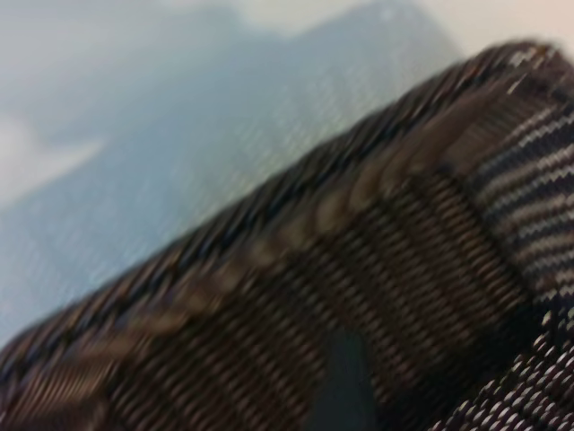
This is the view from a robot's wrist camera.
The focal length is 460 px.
What is the depth value of the surface at column 4, row 39?
Close to 0.218 meters.
Looking at this photo, what's the depth of the surface at column 5, row 29?
I'd estimate 0.218 meters.
how far the surface at column 5, row 29 from the surface at column 4, row 39
About 0.005 meters apart.
